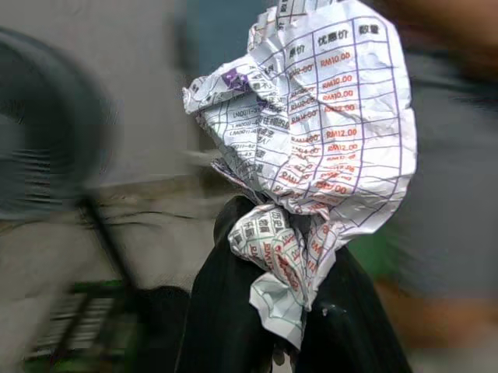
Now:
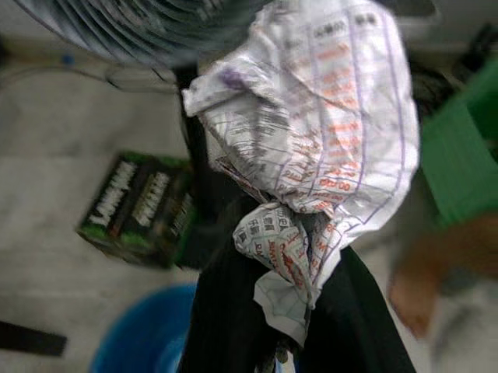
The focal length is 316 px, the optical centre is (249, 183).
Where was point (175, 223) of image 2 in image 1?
[116, 344]
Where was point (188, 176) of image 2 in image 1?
[131, 295]
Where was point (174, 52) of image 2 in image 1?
[52, 208]
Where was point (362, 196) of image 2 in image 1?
moved
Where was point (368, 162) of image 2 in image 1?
moved
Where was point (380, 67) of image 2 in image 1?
moved
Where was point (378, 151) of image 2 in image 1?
moved
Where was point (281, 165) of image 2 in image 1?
moved
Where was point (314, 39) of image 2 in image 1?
moved
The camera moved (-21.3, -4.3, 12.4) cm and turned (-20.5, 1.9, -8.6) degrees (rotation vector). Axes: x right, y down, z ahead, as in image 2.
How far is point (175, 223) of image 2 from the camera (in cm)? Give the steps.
In image 1: (116, 344)
Lens distortion: small
Corrected for the turn = (116, 344) rotated by (20.5, -1.9, 8.6) degrees = (104, 201)
Parallax in x = 104 - 175 = -71 px
Pixels from centre = 104 - 249 = -145 px
Depth = (focal length * move right - pixels from centre * move ahead) / parallax = (316 * (-21.3) - (-145) * 12.4) / (-71) = (-6730.8 - (-1798)) / (-71) = -4932.8 / (-71) = 69.5 cm
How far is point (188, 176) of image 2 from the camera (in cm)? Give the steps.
In image 1: (131, 295)
Lens distortion: small
Corrected for the turn = (131, 295) rotated by (20.5, -1.9, 8.6) degrees = (118, 160)
Parallax in x = 118 - 188 = -70 px
Pixels from centre = 118 - 249 = -131 px
Depth = (focal length * move right - pixels from centre * move ahead) / parallax = (316 * (-21.3) - (-131) * 12.4) / (-70) = (-6730.8 - (-1624.4)) / (-70) = -5106.4 / (-70) = 72.9 cm
